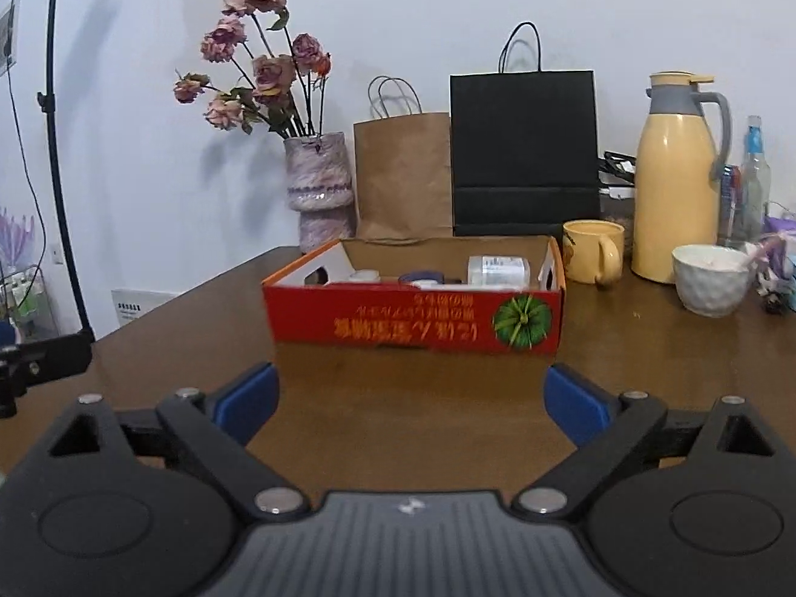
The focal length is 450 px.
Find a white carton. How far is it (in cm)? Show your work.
Location: (498, 270)
Edge pixels: (467, 271), (529, 273)
Size in the image = √((529 − 467)² + (273 − 271)²) = 62 px
Physical size ≈ 8.2 cm
Distance from the camera = focal length × physical size / size in the image = 450 × 8.2 / 62 = 59.5 cm
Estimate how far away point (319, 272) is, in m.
0.608
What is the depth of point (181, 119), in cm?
103.0
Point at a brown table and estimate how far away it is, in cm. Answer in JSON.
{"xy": [412, 407], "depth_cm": 36.7}
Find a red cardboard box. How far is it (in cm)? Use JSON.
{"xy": [415, 319], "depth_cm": 45.1}
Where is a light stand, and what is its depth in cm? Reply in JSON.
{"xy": [52, 133], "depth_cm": 75.4}
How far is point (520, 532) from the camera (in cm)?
4.9
